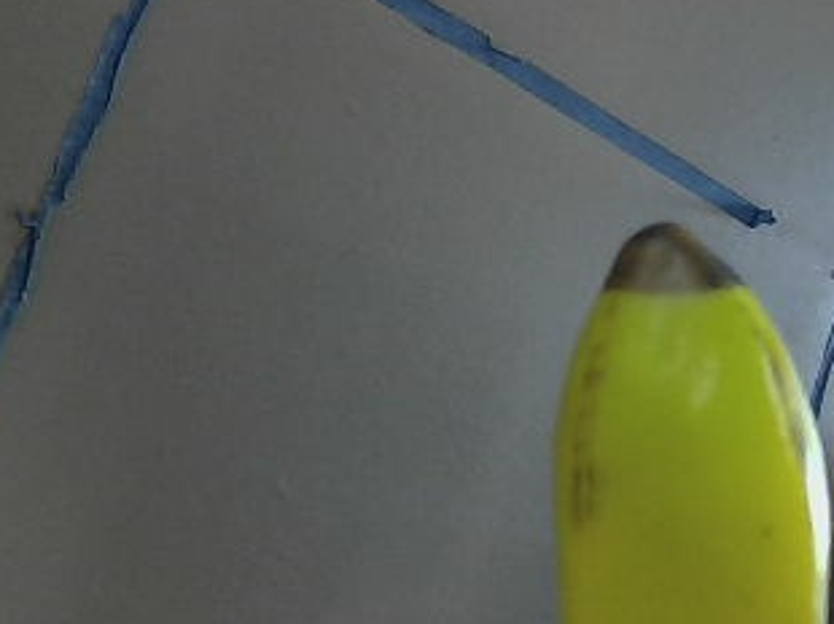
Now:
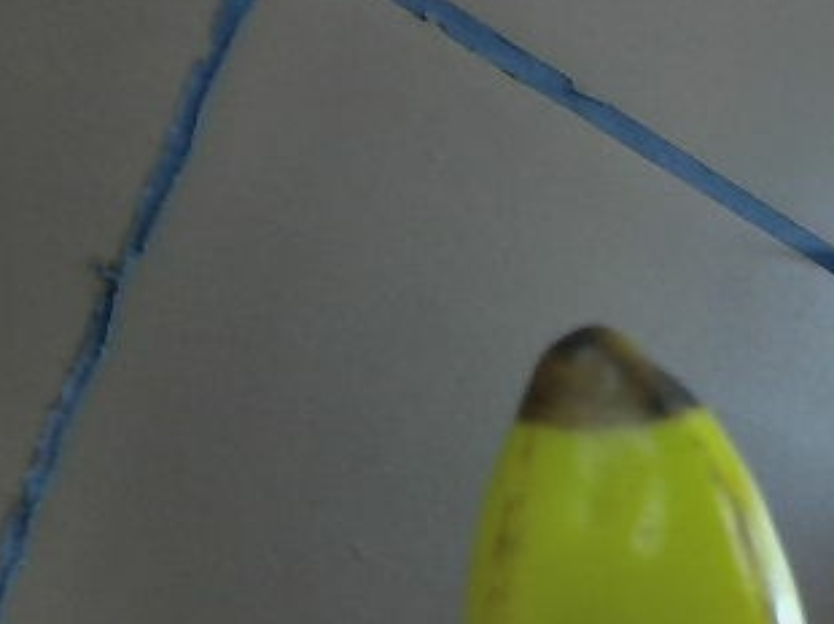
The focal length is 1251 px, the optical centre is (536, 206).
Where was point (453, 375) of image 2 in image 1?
[375, 322]
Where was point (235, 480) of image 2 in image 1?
[162, 422]
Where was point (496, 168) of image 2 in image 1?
[415, 122]
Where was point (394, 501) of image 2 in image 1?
[318, 443]
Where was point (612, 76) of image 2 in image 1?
[528, 34]
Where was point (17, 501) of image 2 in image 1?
out of view
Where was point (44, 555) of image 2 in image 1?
out of view
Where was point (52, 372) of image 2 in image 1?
out of view
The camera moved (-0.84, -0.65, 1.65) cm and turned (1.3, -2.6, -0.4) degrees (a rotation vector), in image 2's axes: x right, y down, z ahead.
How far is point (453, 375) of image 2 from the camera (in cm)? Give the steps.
In image 1: (375, 322)
Lens distortion: small
With the camera's turn undone = (375, 322) rotated by (-1.3, 2.6, 0.4) degrees = (431, 349)
Parallax in y = 349 - 375 = -26 px
Pixels from centre = 349 - 206 = 143 px
Depth = (focal length * move down - pixels from centre * move ahead) / parallax = (1251 * (-0.65) - 143 * 1.65) / (-26) = (-813.15 - 235.95) / (-26) = -1049.1 / (-26) = 40.3 cm
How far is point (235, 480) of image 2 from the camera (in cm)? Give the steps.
In image 1: (162, 422)
Lens distortion: small
With the camera's turn undone = (162, 422) rotated by (-1.3, 2.6, 0.4) degrees = (220, 446)
Parallax in y = 446 - 480 = -34 px
Pixels from centre = 446 - 206 = 240 px
Depth = (focal length * move down - pixels from centre * move ahead) / parallax = (1251 * (-0.65) - 240 * 1.65) / (-34) = (-813.15 - 396) / (-34) = -1209.15 / (-34) = 35.6 cm
